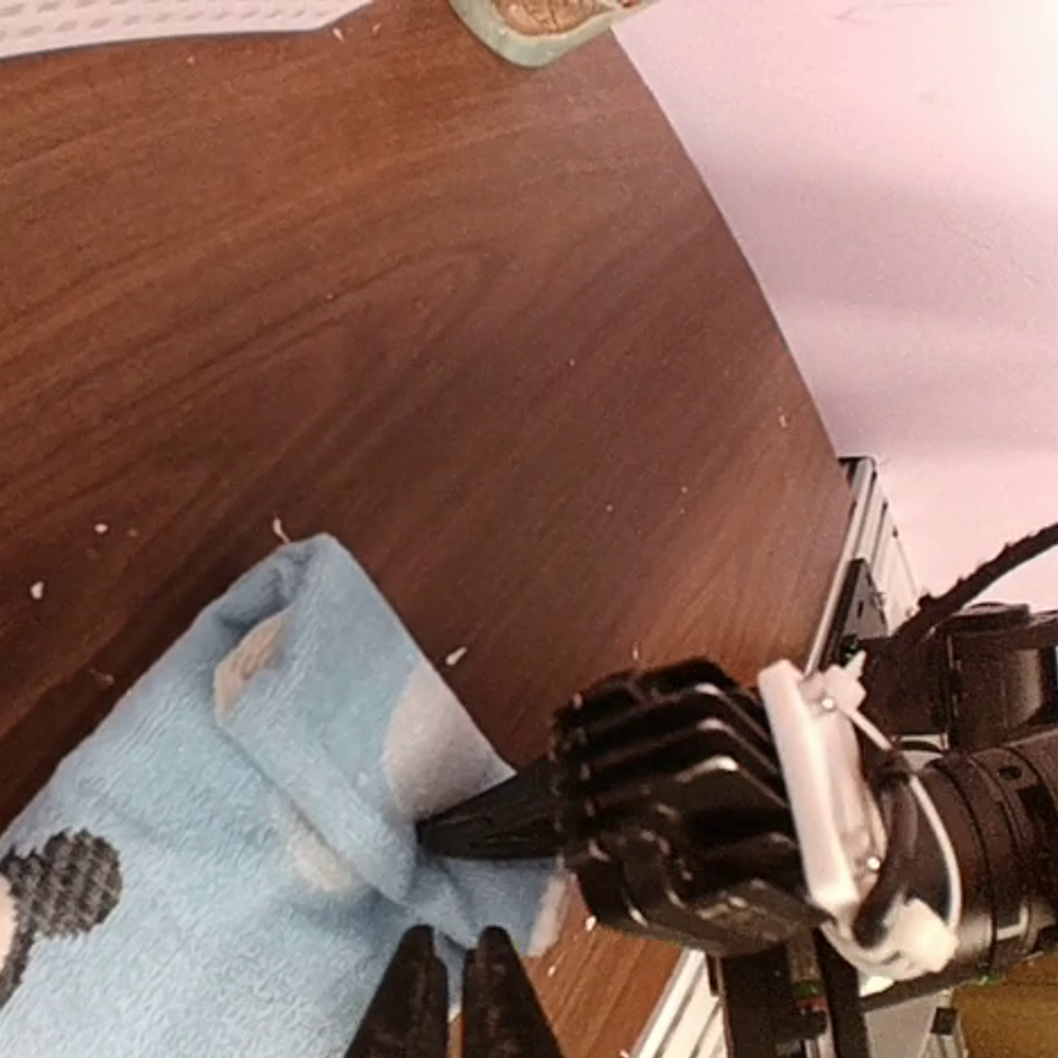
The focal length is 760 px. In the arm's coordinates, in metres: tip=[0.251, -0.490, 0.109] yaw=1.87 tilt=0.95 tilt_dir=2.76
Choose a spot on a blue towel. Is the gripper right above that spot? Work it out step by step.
Blue towel: pixel (191, 914)
Going straight down, the gripper lands at: (217, 876)
Gap right in the image ≈ -0.006 m
Gap up in the image ≈ -0.009 m
Image right, in the arm's axes = (cos(yaw), sin(yaw)) = (cos(1.87), sin(1.87)) = (-0.295, 0.956)
Image up, in the arm's axes = (-sin(yaw), cos(yaw)) = (-0.956, -0.295)
Move = gap right × image right + gap up × image up = -0.006 × (-0.295, 0.956) + (-0.009) × (-0.956, -0.295) = (0.010, -0.003) m
New position = tip + move = (0.251, -0.490) + (0.010, -0.003) = (0.261, -0.493) m
Distance to move = √(0.010² + (-0.003)²) = 0.010 m
Lined up (within 0.02 m)? 0.010 < 0.02, so yes
